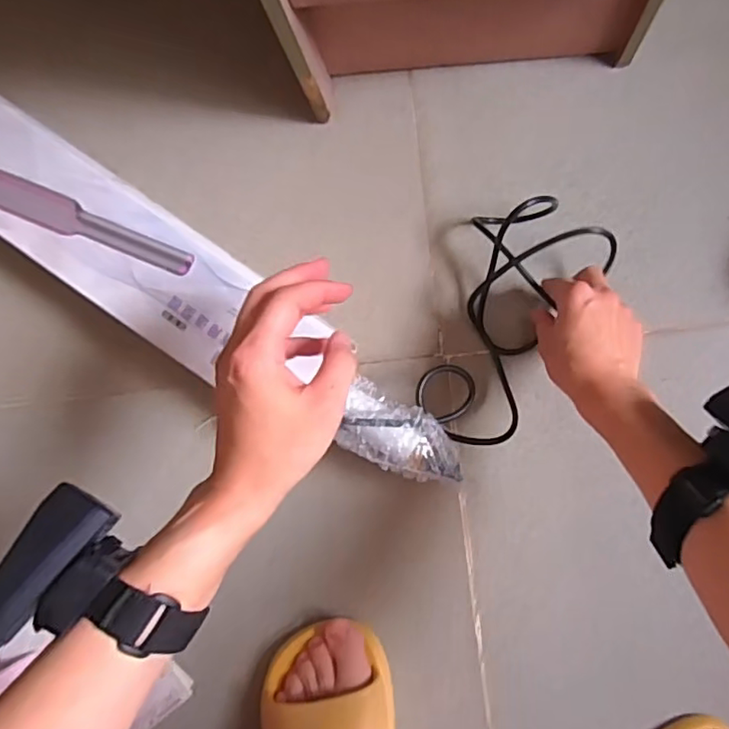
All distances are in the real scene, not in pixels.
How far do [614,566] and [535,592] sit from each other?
0.071 m

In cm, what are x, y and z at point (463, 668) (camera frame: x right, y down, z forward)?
(8.7, 25.2, 48.8)

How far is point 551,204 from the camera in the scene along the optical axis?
460mm

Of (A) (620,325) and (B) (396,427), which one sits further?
(B) (396,427)

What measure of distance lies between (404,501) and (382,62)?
0.381m

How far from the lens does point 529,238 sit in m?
0.498

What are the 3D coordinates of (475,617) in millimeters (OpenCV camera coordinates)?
(97, 211, 488)

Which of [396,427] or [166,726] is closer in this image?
[396,427]

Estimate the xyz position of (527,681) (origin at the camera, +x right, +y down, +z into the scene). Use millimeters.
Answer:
(139, 263, 479)

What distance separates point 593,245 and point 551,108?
13.0 centimetres

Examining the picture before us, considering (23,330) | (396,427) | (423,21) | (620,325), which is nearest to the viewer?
(620,325)

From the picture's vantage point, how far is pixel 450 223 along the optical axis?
0.514 metres

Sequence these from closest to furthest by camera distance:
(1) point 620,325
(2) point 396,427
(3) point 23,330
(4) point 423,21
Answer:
(1) point 620,325 < (2) point 396,427 < (4) point 423,21 < (3) point 23,330

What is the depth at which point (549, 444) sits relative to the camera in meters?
0.486

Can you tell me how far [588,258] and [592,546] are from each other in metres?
0.247

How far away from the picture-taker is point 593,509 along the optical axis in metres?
0.475

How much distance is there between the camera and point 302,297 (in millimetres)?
340

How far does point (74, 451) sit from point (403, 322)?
0.294m

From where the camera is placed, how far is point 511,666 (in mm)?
482

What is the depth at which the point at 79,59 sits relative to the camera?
0.694 m

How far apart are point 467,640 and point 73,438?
369 millimetres

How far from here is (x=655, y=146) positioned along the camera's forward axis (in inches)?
19.32

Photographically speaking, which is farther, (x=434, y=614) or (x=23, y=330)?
(x=23, y=330)
